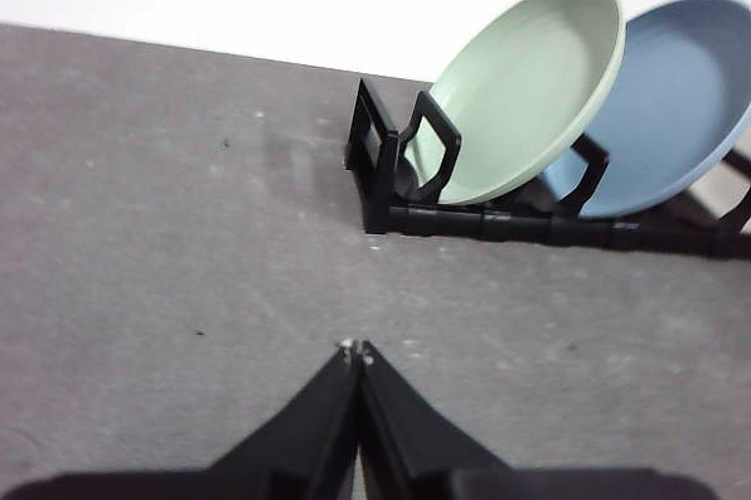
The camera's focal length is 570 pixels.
Q: Is the rack at column 679, row 226 closer to the image's right edge than to its left edge?
A: yes
Q: Sliding the camera sideways to get the green plate at column 531, row 79 out of the shot quickest, which way should it move, right or left?
A: left
Q: Starting from the middle of the photo, should the arm slide right or left to touch the green plate at column 531, row 79?
A: right
